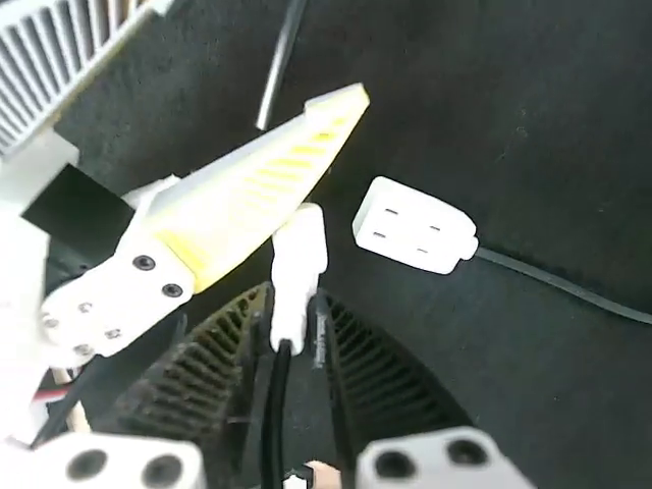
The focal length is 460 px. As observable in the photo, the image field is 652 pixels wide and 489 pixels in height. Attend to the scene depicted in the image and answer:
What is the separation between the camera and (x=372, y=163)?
0.21 meters

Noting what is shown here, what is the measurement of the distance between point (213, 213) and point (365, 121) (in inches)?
3.86

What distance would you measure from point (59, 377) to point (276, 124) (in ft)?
0.61

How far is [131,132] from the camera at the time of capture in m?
0.21

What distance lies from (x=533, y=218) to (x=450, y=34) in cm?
9.1

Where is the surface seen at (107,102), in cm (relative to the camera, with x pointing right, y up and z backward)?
(-9.4, 5.9, -20.5)

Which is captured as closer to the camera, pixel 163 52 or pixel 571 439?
pixel 163 52

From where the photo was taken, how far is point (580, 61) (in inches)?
7.41

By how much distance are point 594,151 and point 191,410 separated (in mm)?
197

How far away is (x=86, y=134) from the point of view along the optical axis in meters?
0.21

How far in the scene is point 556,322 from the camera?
0.23 metres

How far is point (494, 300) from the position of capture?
23.2 centimetres

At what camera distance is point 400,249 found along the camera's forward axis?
0.669ft

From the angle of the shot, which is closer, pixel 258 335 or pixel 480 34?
pixel 258 335

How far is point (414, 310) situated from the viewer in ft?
0.77

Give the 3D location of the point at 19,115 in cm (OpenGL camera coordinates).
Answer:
(-7.0, 2.8, -10.8)

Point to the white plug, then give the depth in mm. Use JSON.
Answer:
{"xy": [301, 245], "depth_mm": 129}

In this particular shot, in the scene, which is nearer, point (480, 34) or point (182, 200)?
point (182, 200)
